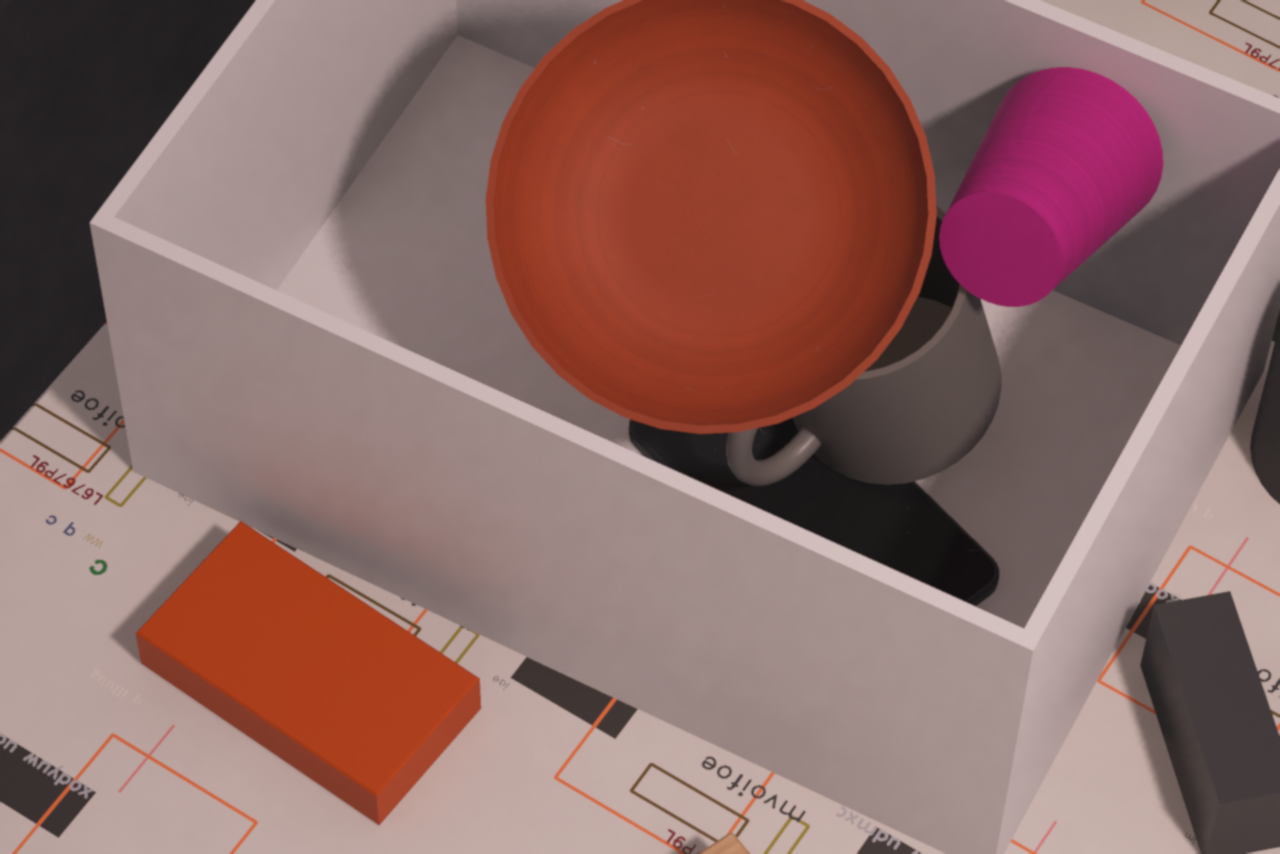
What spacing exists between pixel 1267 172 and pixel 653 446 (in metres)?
0.267

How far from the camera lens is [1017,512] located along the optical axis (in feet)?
5.326

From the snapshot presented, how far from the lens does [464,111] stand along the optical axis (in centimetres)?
173.0

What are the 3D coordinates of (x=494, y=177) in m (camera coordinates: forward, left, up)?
(1.530, 0.055, 0.094)

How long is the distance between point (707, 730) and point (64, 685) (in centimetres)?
25.0

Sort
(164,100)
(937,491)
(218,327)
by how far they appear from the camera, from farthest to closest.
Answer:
(164,100), (937,491), (218,327)

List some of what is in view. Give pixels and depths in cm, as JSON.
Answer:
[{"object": "bowl", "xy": [711, 210], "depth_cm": 155.4}, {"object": "box", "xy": [309, 672], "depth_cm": 155.5}]

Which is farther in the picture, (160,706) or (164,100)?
(164,100)

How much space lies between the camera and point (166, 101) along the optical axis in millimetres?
2171

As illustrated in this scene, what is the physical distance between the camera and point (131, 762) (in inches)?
61.47

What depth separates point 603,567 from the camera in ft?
4.926

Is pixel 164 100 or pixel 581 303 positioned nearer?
pixel 581 303

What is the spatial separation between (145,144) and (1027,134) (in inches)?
30.05

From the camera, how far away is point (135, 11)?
208.9 centimetres

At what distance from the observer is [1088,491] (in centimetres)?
162.9

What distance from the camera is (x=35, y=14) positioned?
199.8 cm

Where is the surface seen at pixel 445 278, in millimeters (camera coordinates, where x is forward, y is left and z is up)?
(1682, 80, 61)

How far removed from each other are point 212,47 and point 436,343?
569 millimetres
